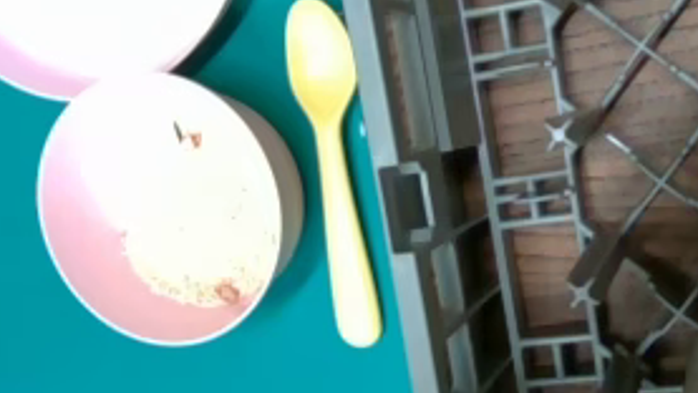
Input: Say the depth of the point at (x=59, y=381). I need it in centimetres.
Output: 47.7 centimetres
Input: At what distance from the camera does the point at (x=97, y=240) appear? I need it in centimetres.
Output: 41.7 centimetres
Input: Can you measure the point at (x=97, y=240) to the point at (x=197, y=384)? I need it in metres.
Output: 0.089 metres
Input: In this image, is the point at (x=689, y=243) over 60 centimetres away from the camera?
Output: no
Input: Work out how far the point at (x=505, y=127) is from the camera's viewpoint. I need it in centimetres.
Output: 34.6 centimetres
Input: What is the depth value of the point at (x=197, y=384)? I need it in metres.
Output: 0.441 metres
